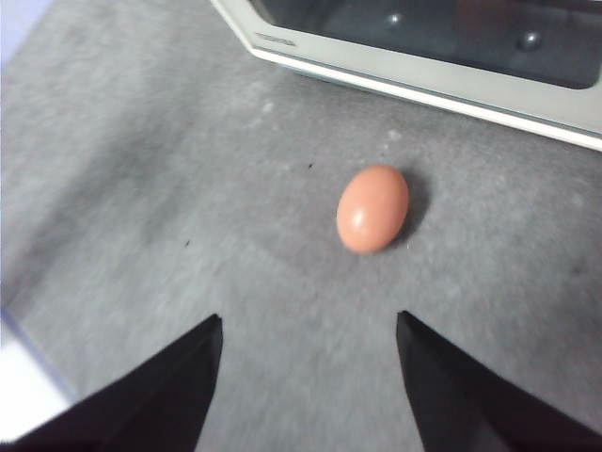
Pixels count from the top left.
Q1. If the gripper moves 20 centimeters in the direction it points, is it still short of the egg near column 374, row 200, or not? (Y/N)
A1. N

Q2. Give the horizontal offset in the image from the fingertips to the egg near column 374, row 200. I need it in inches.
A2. 1.6 inches right

